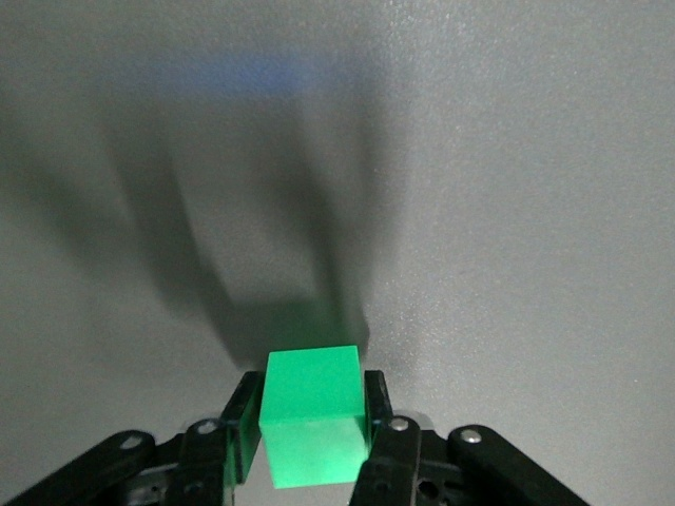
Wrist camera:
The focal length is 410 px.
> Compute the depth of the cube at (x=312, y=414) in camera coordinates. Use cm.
13.2 cm.
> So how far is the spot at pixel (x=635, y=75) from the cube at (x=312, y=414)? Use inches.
5.5 in.
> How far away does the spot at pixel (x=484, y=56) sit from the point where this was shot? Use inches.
4.4 in.
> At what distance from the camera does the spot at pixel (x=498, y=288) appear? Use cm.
14.9 cm.
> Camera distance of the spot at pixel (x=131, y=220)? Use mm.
131 mm.
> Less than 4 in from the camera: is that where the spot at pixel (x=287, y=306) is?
No.
